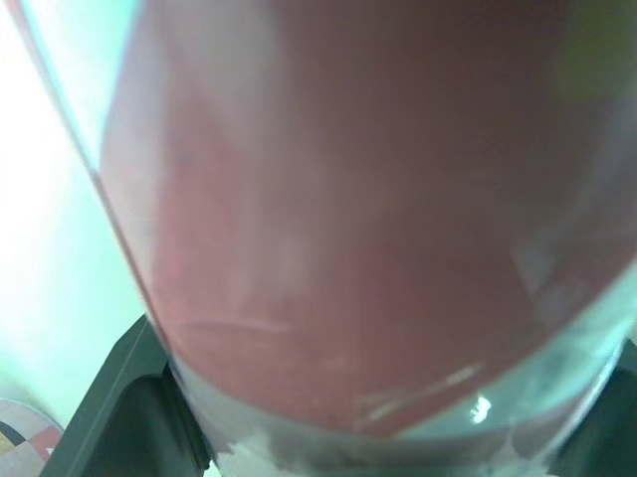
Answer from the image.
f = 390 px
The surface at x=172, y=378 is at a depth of 6.5 centimetres.
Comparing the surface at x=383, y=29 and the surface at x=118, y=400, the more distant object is the surface at x=383, y=29.
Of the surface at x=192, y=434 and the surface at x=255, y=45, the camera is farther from the surface at x=255, y=45.
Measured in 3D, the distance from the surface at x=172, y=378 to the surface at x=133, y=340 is 1.0 centimetres.
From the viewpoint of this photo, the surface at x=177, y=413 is 6.7 centimetres away.
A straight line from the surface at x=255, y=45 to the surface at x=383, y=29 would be 3.4 centimetres long.
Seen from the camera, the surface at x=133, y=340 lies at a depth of 6.9 centimetres.
